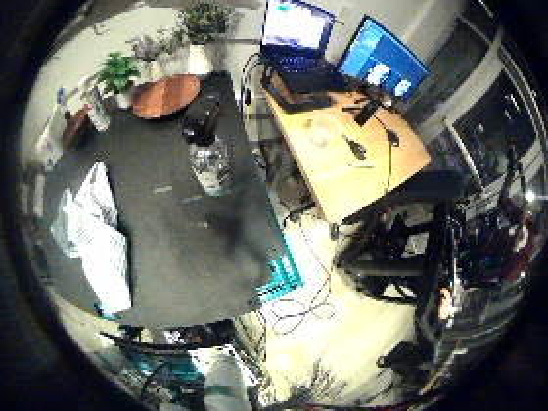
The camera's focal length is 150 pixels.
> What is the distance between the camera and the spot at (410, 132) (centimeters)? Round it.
Close to 81 centimeters.
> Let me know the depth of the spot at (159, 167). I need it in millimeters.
Close to 324 millimeters.
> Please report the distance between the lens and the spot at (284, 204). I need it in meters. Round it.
It's 1.21 meters away.
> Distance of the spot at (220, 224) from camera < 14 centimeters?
no
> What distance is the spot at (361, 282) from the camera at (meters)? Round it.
About 0.92 meters.
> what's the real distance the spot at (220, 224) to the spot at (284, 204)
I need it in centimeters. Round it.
Somewhere around 91 centimeters.
